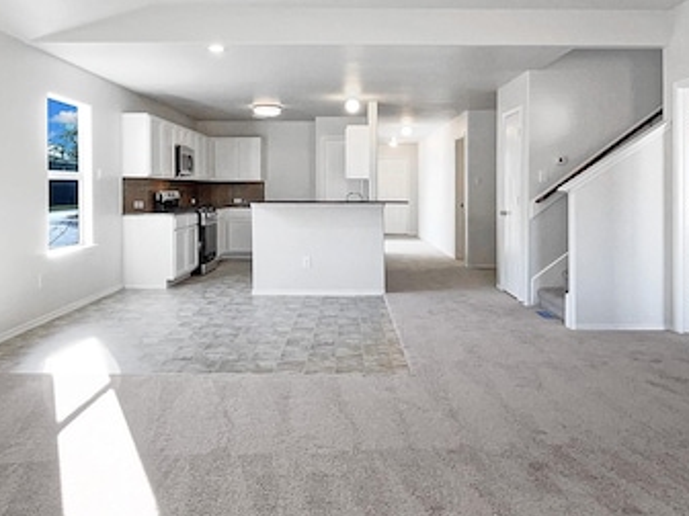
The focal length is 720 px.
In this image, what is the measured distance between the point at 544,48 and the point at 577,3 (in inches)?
19.7

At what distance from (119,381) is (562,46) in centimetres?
428

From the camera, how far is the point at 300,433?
332 cm

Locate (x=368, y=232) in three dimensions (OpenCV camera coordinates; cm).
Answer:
(27, -28, 796)

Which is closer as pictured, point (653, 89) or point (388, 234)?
point (653, 89)

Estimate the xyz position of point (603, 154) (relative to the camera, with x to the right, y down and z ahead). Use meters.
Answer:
(2.48, -0.98, 6.82)

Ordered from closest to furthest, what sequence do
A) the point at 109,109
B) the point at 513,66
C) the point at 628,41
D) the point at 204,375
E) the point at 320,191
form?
the point at 204,375 < the point at 628,41 < the point at 513,66 < the point at 109,109 < the point at 320,191

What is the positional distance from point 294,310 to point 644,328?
125 inches

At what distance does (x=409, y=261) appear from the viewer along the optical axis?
1173 cm

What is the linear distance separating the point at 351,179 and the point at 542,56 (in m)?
4.58

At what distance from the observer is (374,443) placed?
125 inches

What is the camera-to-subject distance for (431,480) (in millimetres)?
2752

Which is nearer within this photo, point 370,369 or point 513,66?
point 370,369

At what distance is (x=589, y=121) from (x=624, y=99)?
0.43 m

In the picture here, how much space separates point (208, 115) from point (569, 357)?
8.01 metres

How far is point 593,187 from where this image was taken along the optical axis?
594cm

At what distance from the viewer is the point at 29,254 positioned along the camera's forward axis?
20.0 ft

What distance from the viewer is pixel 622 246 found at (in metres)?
5.93

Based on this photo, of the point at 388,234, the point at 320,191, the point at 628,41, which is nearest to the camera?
the point at 628,41

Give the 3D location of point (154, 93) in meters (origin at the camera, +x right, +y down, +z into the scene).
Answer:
(-2.34, -2.03, 8.95)

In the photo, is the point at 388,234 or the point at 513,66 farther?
the point at 388,234

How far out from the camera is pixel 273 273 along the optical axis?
8007 millimetres

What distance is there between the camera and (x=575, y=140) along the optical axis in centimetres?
726
